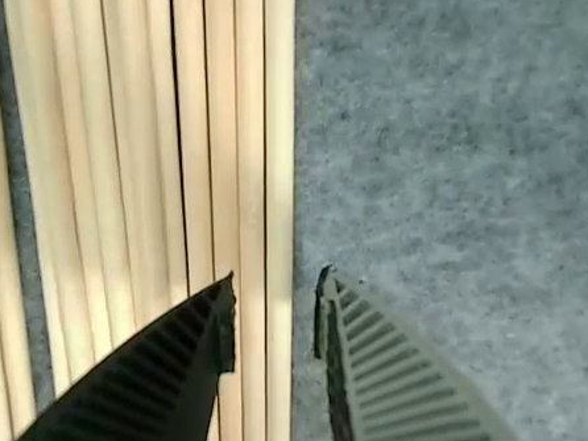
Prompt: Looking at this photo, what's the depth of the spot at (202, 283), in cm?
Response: Looks like 13.2 centimetres.

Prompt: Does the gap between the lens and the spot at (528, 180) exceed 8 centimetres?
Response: Yes

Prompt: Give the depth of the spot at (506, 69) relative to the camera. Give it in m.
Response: 0.118 metres.

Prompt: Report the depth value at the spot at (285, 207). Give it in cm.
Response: Close to 12.6 centimetres.

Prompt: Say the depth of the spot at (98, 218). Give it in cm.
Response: Looks like 12.8 centimetres.

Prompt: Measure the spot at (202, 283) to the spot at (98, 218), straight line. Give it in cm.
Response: Somewhere around 2.7 centimetres.

